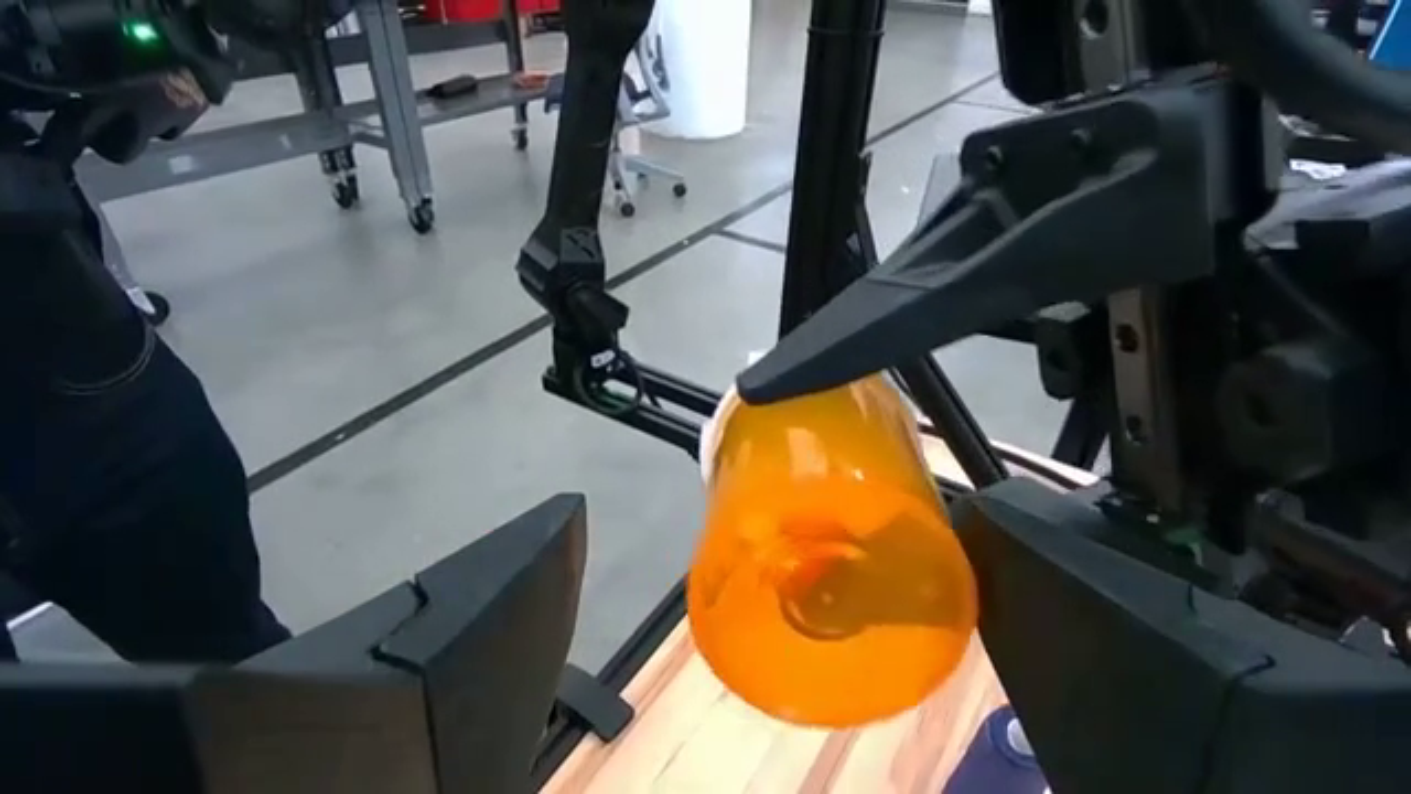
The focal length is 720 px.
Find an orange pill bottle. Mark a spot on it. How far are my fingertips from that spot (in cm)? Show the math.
Where the fingertips would meet: pixel (776, 524), depth ≈ 10.9 cm
Orange pill bottle: pixel (830, 583), depth ≈ 9.4 cm
Ahead = object depth - fingertip depth = 9.4 - 10.9 = -1.5 cm
Right of the fingertips ≈ 0.6 cm
Down from the fingertips ≈ 0.5 cm
Total distance = √(ahead² + right² + down²) = √((-1.5)² + 0.6² + 0.5²) = 1.7 cm
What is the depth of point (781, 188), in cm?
406.8
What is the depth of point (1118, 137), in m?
0.119
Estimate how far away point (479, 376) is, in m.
2.374
